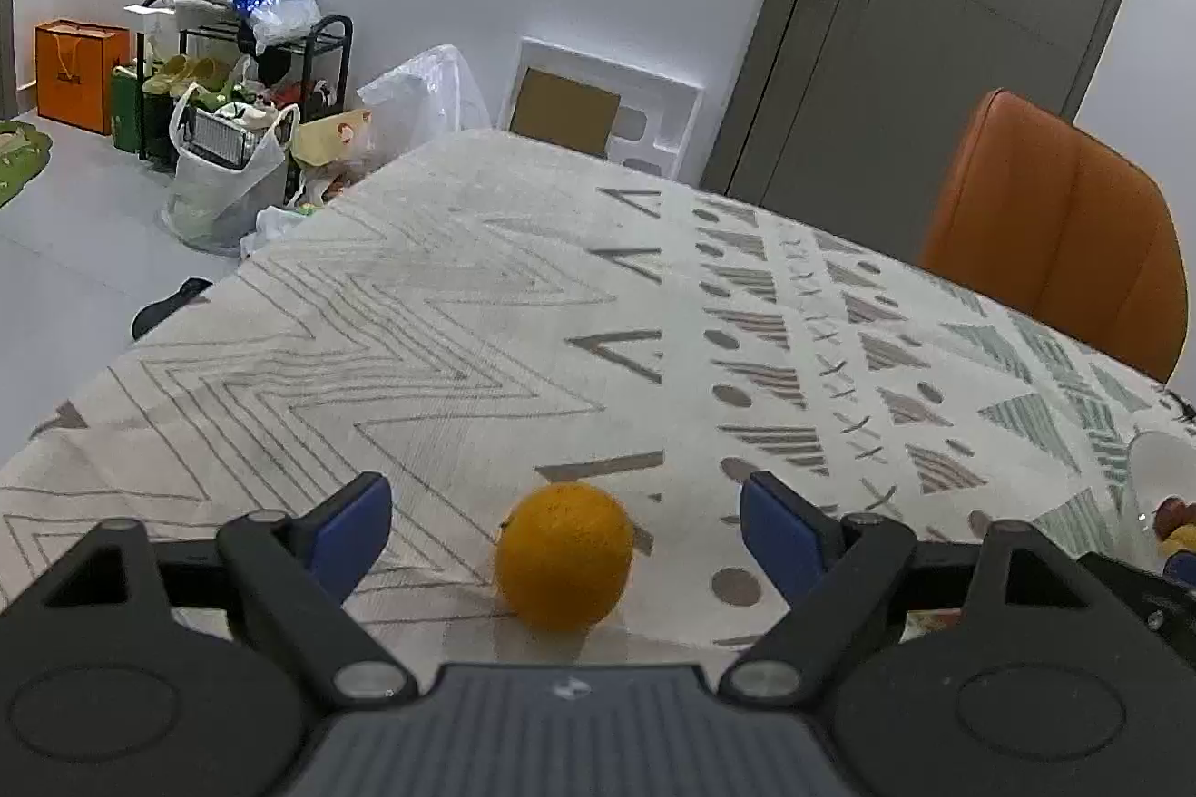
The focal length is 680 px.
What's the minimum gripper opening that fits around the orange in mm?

Roughly 37 millimeters

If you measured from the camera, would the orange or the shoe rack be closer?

The orange

